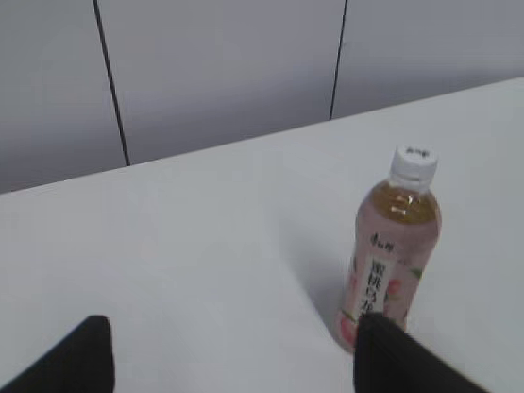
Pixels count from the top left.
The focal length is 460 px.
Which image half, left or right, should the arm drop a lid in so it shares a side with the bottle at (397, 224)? right
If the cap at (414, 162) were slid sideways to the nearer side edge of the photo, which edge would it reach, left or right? right
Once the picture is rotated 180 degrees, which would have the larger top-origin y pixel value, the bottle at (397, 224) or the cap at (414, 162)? the cap
